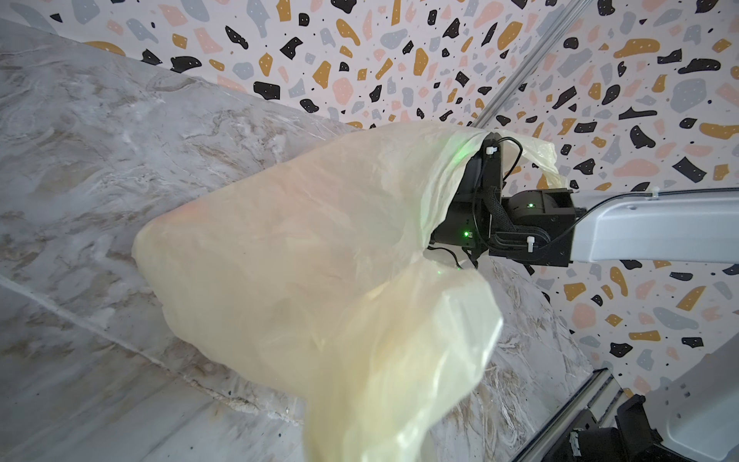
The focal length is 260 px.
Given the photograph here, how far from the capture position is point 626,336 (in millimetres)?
625

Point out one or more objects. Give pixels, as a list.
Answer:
- bag [300,260]

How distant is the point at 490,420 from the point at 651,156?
0.670m

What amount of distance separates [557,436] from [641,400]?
133 mm

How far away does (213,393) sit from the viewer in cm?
24.4

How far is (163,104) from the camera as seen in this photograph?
15.83 inches

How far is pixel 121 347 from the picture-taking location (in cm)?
22.9

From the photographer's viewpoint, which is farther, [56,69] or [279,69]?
[279,69]

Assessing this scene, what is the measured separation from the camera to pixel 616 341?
2.095ft

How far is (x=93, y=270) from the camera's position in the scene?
0.817 ft

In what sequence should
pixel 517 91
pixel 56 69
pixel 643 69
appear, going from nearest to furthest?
pixel 56 69, pixel 643 69, pixel 517 91

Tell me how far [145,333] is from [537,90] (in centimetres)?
100.1

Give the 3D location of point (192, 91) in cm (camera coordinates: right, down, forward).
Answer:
(-29.9, -24.1, 44.9)

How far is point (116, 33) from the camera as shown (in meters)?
0.415

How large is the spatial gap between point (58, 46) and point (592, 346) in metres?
1.188

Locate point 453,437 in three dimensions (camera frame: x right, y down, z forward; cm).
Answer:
(11.6, 24.3, 34.1)

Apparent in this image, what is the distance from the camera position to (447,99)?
0.762 meters

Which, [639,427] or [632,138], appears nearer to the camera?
[639,427]
